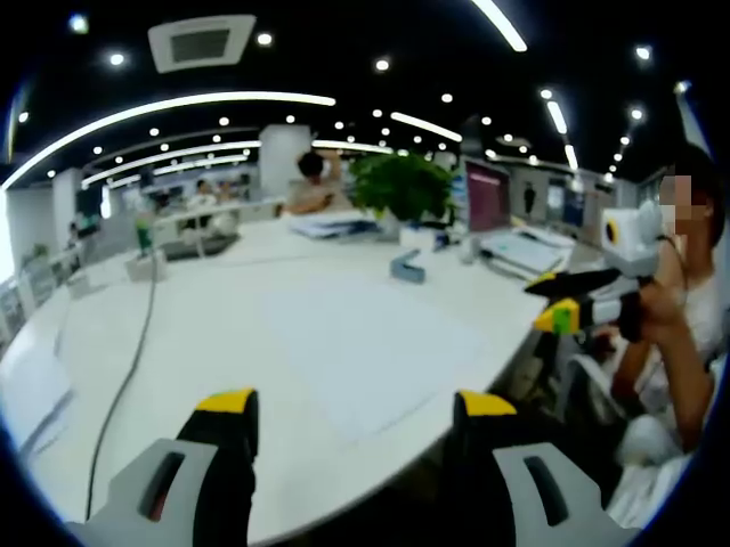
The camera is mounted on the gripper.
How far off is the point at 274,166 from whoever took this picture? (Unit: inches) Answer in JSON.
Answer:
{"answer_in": 194.5}
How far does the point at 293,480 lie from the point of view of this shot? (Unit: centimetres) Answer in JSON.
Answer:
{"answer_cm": 11.7}
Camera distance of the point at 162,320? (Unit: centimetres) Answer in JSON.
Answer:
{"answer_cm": 28.4}
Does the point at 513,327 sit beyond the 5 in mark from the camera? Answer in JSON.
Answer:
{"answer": true}
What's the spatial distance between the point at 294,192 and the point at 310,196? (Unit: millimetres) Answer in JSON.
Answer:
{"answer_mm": 218}
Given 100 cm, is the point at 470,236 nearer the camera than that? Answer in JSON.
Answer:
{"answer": true}
